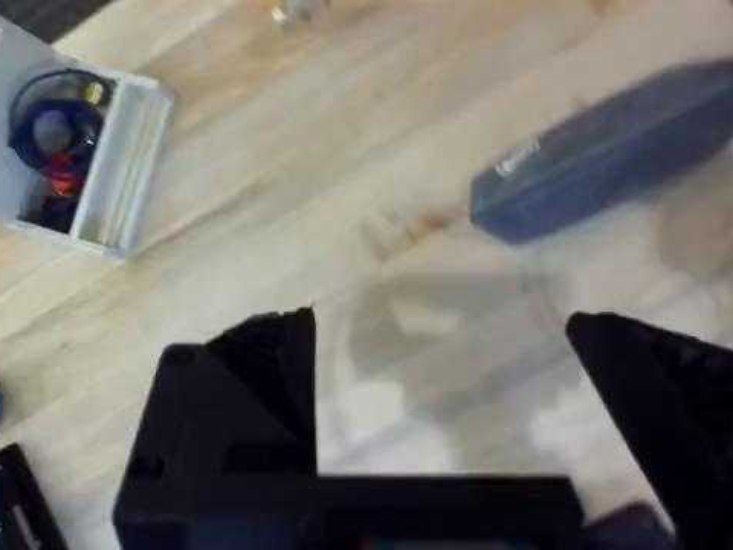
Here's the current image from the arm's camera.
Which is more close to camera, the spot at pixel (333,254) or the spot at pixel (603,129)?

the spot at pixel (603,129)

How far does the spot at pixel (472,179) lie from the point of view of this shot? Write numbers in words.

fifty-three centimetres

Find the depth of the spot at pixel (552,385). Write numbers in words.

fifty-one centimetres

